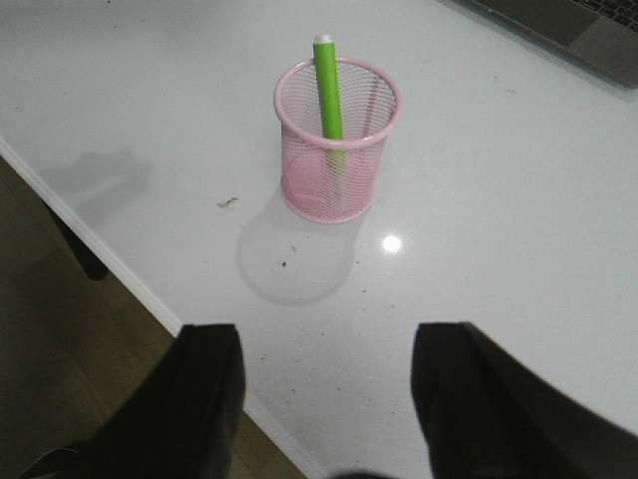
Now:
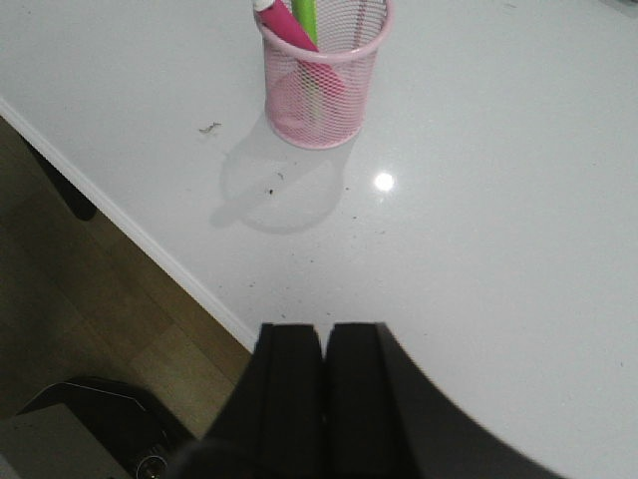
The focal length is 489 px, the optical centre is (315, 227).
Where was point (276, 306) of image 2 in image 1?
[287, 380]
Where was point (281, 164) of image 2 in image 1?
[294, 237]
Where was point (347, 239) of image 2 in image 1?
[357, 312]
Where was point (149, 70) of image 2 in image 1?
[172, 147]
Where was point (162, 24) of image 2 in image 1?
[187, 105]
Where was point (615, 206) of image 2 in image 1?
[621, 284]
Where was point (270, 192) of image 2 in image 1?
[283, 264]
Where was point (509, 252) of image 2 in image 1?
[518, 329]
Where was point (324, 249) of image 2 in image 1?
[335, 322]
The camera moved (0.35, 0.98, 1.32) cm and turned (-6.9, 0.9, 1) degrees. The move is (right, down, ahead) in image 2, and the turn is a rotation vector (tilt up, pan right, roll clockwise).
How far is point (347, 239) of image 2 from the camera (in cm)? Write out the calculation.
Match in image 1: (357, 312)
Lens distortion: small
Corrected for the turn = (357, 312) rotated by (6.9, -0.9, -1) degrees = (350, 252)
Parallax in y = 252 - 239 = 13 px
Pixels from centre = 252 - 227 = 25 px
Depth = (focal length * move down - pixels from centre * move ahead) / parallax = (489 * 0.98 - 25 * 1.32) / 13 = (479.22 - 33) / 13 = 446.22 / 13 = 34.3 cm
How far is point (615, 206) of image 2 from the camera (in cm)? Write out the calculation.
Match in image 1: (621, 284)
Lens distortion: small
Corrected for the turn = (621, 284) rotated by (6.9, -0.9, -1) degrees = (609, 219)
Parallax in y = 219 - 206 = 13 px
Pixels from centre = 219 - 227 = -8 px
Depth = (focal length * move down - pixels from centre * move ahead) / parallax = (489 * 0.98 - (-8) * 1.32) / 13 = (479.22 - (-10.56)) / 13 = 489.78 / 13 = 37.7 cm
